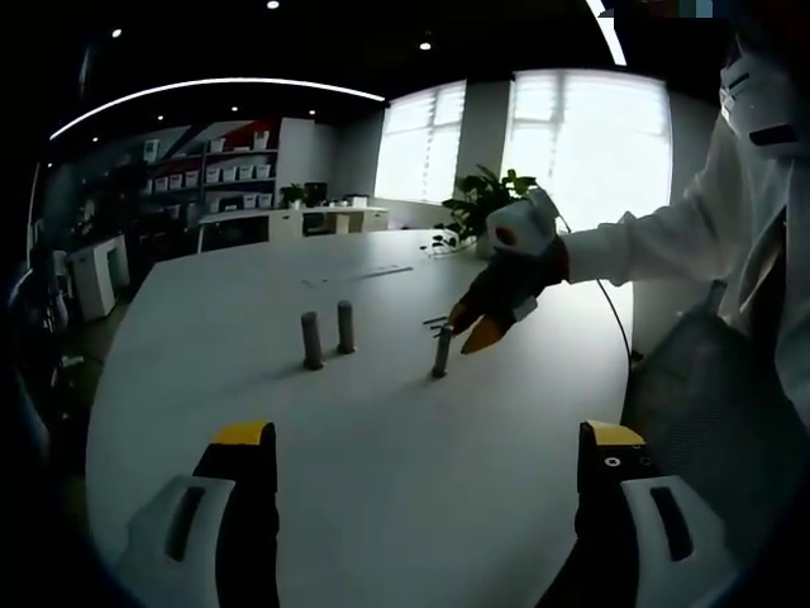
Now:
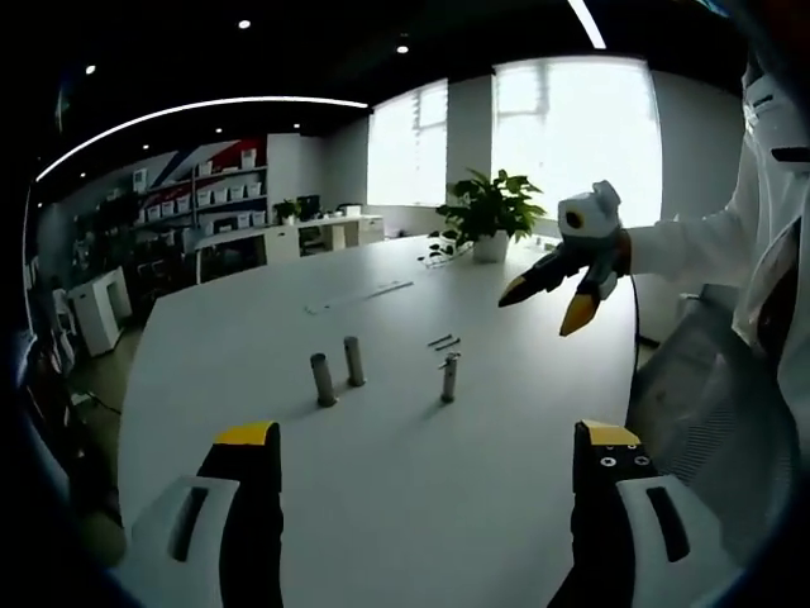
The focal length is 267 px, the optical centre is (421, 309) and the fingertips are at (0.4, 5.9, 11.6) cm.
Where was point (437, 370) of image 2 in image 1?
[430, 345]
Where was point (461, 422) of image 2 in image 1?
[452, 395]
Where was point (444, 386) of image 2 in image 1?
[437, 362]
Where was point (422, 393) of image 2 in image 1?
[413, 365]
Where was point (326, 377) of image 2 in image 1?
[316, 342]
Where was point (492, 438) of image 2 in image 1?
[484, 416]
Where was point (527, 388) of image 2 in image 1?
[521, 372]
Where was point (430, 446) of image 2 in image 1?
[418, 417]
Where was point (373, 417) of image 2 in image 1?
[362, 385]
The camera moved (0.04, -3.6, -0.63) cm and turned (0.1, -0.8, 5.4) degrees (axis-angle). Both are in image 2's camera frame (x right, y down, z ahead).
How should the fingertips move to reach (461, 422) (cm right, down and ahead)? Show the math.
Match in image 1: (452, 395)
Lens distortion: too large to triangulate
Depth ≈ 28.2 cm
Right of the camera ≈ 4.5 cm
Down from the camera ≈ 12.9 cm
From the fingertips = (right, down, depth) - fingertips = (4.5, 12.9, 28.2) - (0.4, 5.9, 11.6) = (4.1, 7.0, 16.6) cm
Between the fingers? no
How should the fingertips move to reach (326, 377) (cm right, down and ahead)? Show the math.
Match in image 1: (316, 342)
Lens distortion: too large to triangulate
Depth ≈ 28.7 cm
Right of the camera ≈ -11.0 cm
Down from the camera ≈ 8.0 cm
From the fingertips = (right, down, depth) - fingertips = (-11.0, 8.0, 28.7) - (0.4, 5.9, 11.6) = (-11.4, 2.1, 17.1) cm
Between the fingers? no
